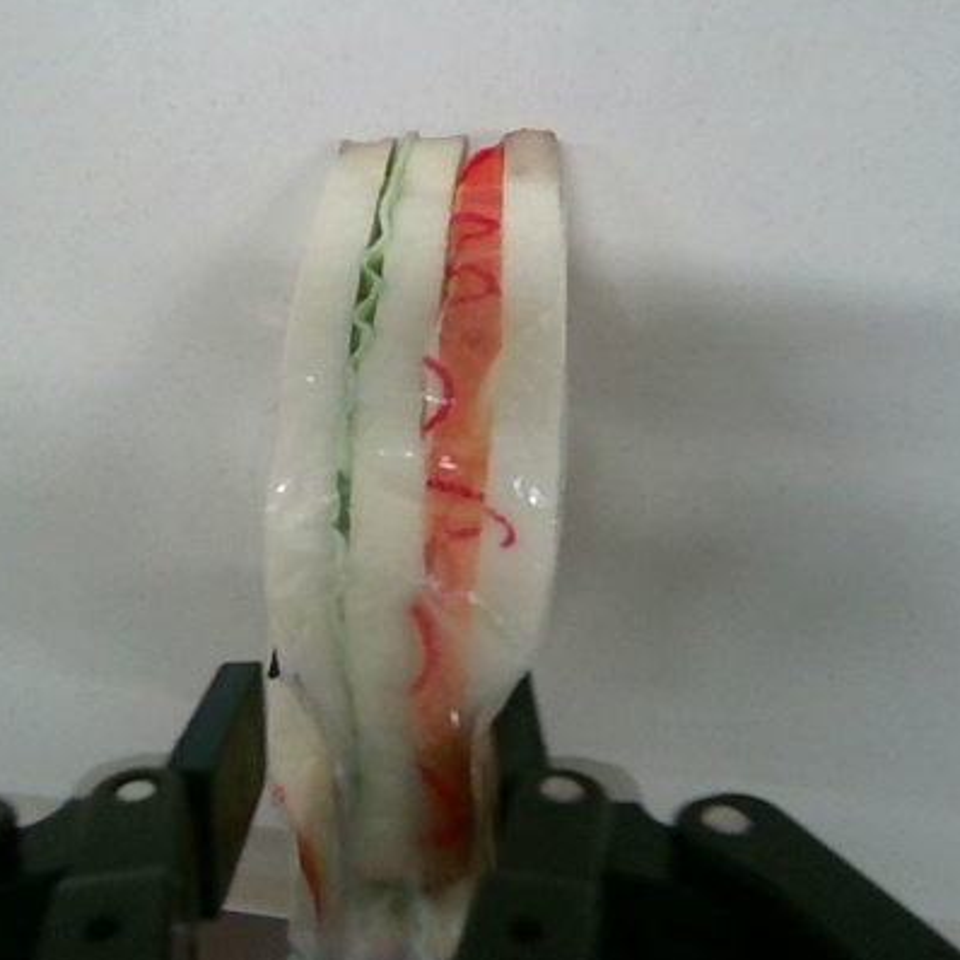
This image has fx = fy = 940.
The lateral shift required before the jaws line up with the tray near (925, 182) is 0.11 m right.
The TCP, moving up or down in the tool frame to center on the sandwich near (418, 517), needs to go 0.04 m up.
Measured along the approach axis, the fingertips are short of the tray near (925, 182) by 0.05 m.
